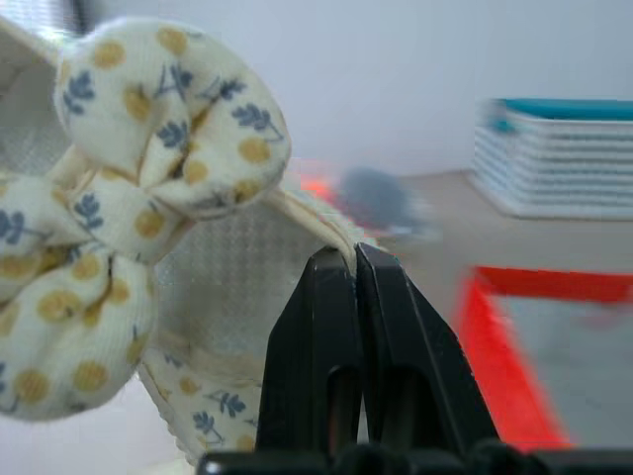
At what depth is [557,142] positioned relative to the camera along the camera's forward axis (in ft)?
1.364

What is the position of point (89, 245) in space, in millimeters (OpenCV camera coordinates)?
(-36, 1, 61)

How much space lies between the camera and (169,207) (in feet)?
0.208

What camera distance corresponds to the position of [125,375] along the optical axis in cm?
6.1

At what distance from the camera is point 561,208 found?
451mm

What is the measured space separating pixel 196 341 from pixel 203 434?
0.027m

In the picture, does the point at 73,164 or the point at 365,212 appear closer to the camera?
the point at 73,164

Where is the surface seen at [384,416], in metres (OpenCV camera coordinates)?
(0.011, 0.029, 0.063)

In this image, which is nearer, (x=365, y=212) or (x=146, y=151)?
(x=146, y=151)

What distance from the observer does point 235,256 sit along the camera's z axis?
111 millimetres

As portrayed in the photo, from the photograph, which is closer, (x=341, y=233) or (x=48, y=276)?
(x=48, y=276)

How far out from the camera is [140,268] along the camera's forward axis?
0.064m

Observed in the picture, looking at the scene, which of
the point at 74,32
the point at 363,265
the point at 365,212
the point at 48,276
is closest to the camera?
the point at 48,276

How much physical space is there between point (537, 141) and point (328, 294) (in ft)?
1.450

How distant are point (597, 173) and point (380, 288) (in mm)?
483

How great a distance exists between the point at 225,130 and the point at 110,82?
0.060 ft

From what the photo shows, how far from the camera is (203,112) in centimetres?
6.4

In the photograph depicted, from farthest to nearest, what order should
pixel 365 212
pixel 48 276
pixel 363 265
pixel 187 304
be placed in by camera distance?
pixel 365 212 → pixel 187 304 → pixel 363 265 → pixel 48 276

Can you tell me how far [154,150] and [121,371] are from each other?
35mm

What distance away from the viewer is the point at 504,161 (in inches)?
19.52

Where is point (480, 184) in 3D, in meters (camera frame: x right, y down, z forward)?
(0.239, -0.080, 0.564)

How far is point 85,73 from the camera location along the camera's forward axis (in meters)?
0.058
